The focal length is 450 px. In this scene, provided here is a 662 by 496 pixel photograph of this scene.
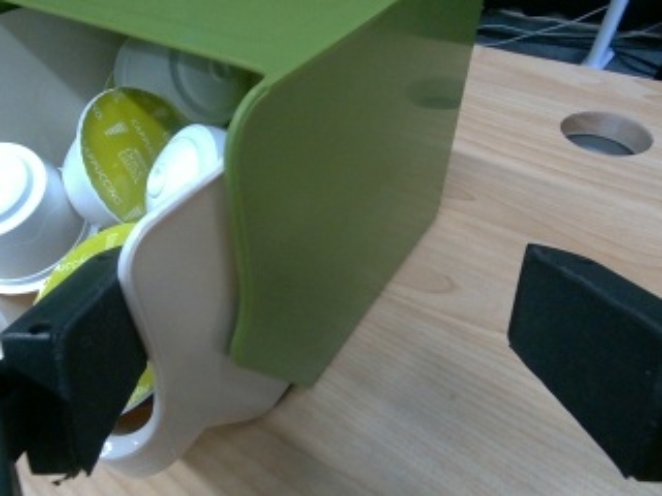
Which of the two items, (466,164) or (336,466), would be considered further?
(466,164)

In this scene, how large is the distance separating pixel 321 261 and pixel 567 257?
0.065 m

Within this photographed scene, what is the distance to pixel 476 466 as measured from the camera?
159mm

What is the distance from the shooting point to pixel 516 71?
13.90 inches

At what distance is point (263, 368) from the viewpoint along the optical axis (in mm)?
130

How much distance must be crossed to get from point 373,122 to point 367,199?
0.090ft

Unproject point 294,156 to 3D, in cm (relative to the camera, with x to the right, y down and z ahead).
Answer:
(-0.8, -2.0, 9.8)

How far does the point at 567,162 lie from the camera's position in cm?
27.5

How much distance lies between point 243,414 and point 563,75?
1.106 ft

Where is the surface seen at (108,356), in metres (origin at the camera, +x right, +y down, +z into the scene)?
(-0.035, 0.017, 0.068)

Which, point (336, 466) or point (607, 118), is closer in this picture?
point (336, 466)

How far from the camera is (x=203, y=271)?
85 millimetres

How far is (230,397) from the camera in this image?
0.445ft

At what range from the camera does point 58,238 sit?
15.6 centimetres

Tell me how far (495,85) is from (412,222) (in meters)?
0.192

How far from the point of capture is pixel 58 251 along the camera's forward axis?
0.159 metres
